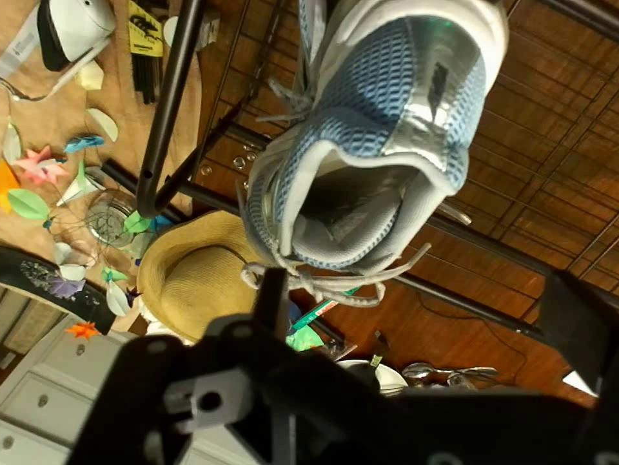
Q: The shoe at pixel (423, 77) from point (305, 358), distance?
A: approximately 0.13 m
Q: Is the shoe at pixel (423, 77) set back farther from the camera than point (559, 42)?
A: no
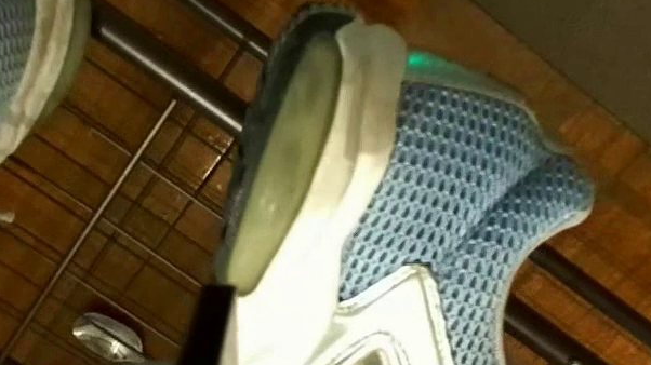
Q: Point (546, 15) from point (8, 189), distance?
A: approximately 0.97 m
Q: Is point (146, 54) set back farther from the camera than point (195, 39)?
A: no
